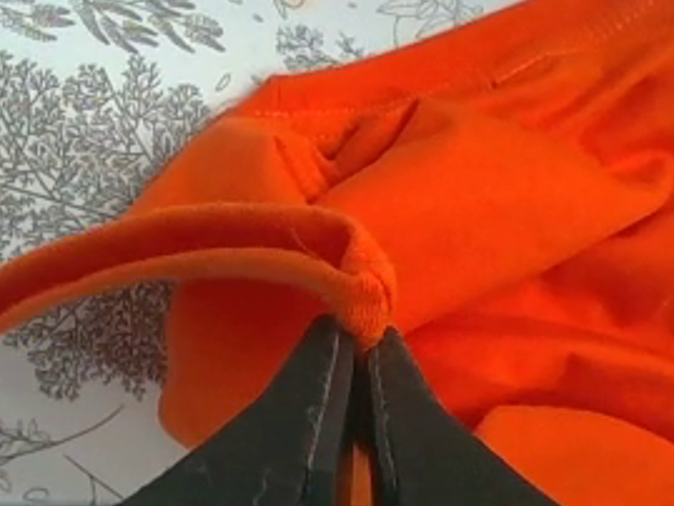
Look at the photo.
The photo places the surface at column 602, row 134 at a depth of 35.9 centimeters.
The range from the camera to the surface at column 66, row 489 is 29.3 centimeters.
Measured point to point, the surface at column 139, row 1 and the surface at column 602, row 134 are 17.1 centimeters apart.
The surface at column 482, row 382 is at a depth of 32.4 centimeters.
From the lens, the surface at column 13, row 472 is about 28.7 centimeters away.
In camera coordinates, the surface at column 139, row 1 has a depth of 31.4 centimeters.
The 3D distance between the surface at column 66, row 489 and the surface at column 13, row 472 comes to 1.6 centimeters.
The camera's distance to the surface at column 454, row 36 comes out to 35.6 centimeters.
